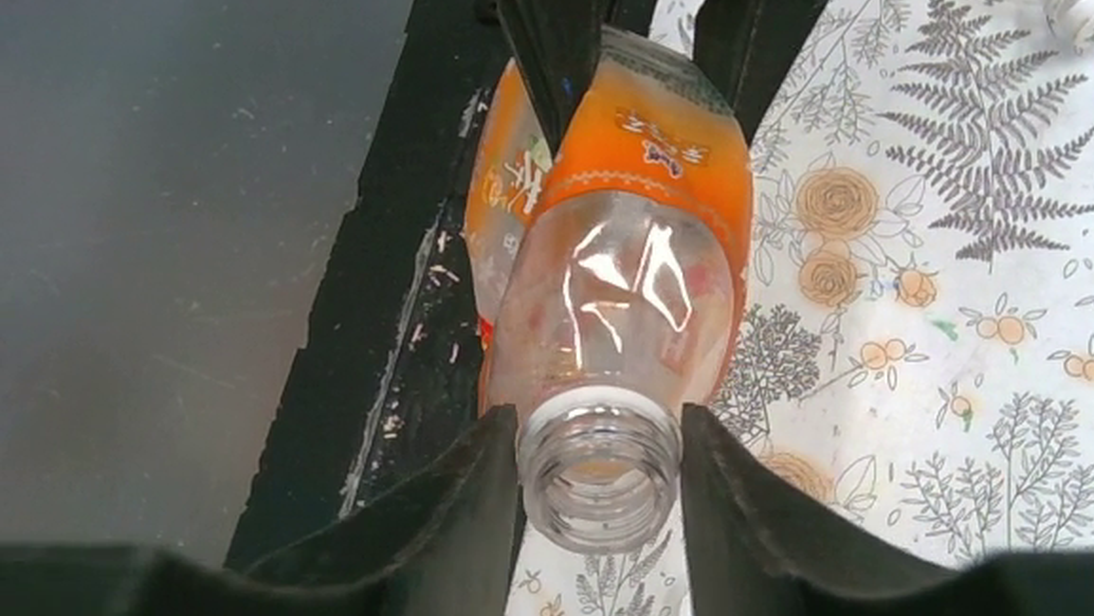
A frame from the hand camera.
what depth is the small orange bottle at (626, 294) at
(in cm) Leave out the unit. 14.9
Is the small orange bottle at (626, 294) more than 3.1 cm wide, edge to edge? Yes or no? yes
